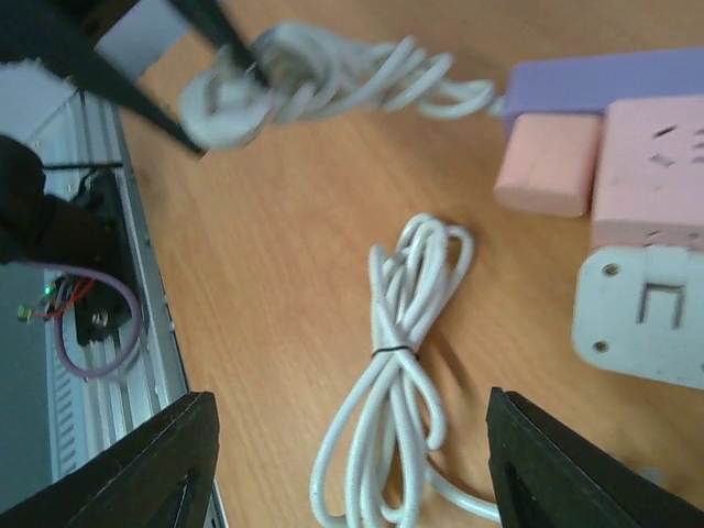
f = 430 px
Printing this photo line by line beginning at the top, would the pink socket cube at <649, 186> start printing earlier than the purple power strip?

no

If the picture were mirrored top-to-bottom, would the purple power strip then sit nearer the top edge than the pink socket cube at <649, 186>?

no

